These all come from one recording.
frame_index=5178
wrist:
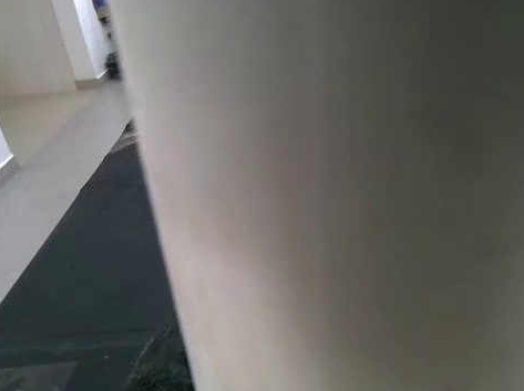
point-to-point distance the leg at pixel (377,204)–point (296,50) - 0.7 inches.
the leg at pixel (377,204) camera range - 1.8 inches.
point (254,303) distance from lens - 2.1 inches.
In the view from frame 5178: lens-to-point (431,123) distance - 1.6 inches.
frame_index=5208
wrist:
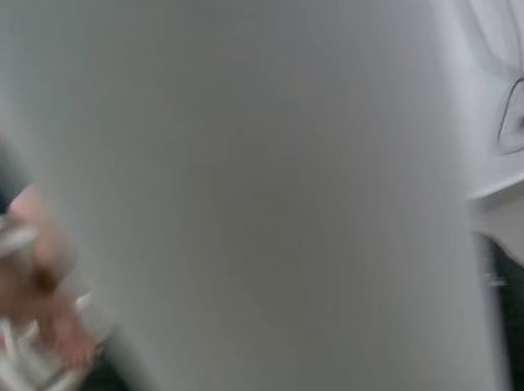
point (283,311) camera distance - 2.1 inches.
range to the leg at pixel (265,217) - 1.9 inches.
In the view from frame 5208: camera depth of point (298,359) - 2.2 inches.
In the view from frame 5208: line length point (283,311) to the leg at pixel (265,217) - 0.5 inches.
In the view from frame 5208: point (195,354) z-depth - 2.4 inches.
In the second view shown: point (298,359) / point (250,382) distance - 0.4 inches.
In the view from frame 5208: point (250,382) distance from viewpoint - 2.4 inches.
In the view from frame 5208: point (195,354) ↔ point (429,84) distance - 1.8 inches.
